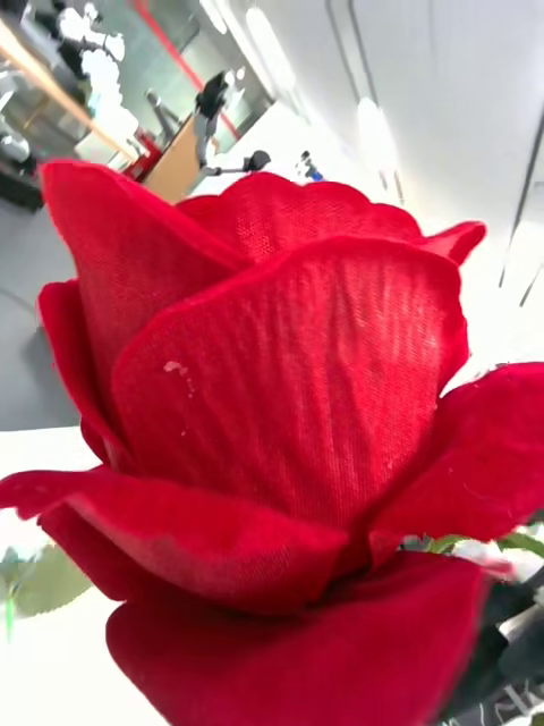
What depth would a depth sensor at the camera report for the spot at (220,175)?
2.26m.
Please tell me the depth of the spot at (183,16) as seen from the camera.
5.14m.
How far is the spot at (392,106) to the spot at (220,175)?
2.65m.
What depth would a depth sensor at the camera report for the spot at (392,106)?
4.04m.
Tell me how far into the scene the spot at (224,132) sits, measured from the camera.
6.21m.
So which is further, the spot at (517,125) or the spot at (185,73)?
The spot at (185,73).
